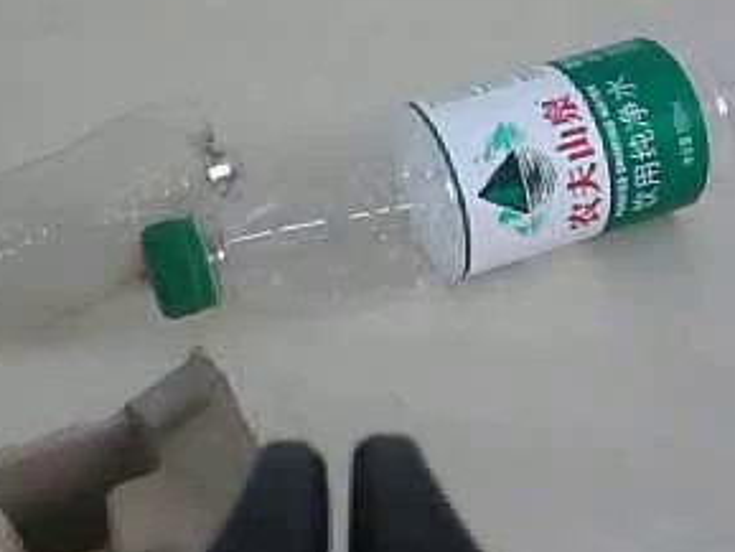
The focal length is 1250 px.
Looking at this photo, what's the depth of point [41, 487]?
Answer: 33.4 centimetres from the camera.
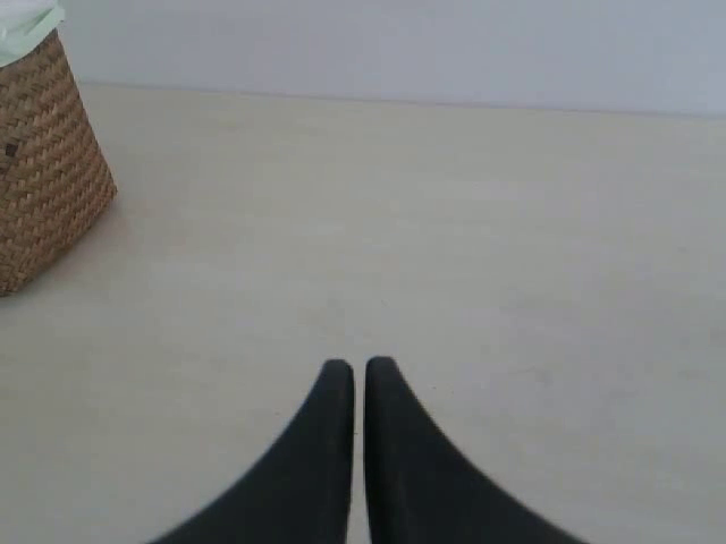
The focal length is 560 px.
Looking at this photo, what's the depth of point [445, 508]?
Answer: 6.7 centimetres from the camera.
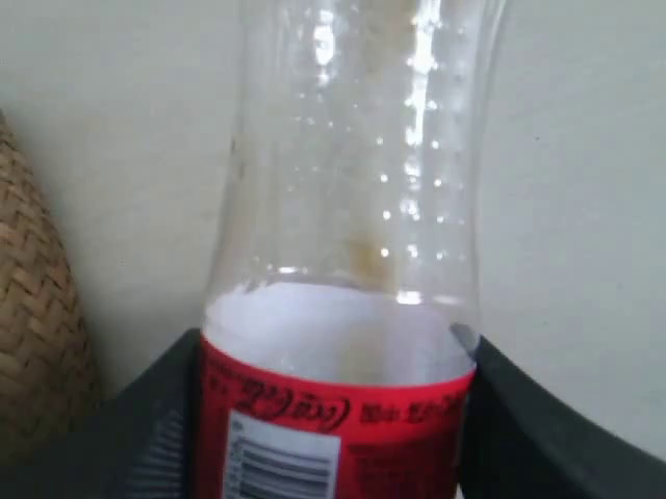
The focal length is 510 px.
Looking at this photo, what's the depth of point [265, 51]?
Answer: 15.0 centimetres from the camera.
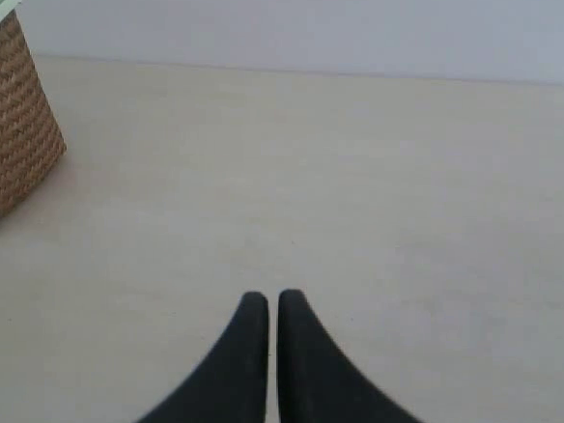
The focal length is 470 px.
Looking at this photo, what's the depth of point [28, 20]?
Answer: 74.7 centimetres from the camera.
